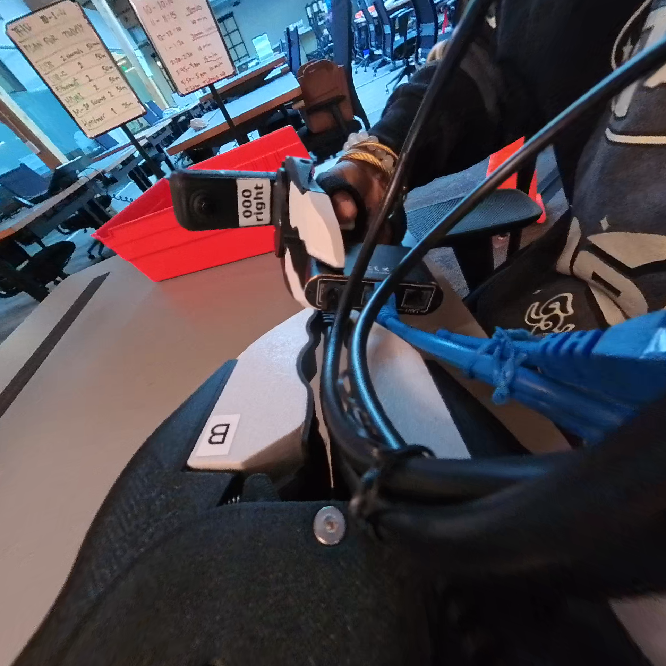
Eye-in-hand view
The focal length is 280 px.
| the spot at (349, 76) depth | 1614 mm. |
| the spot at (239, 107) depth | 1612 mm. |
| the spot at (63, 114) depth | 4799 mm. |
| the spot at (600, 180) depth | 167 mm. |
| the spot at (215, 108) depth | 2284 mm. |
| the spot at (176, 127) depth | 4421 mm. |
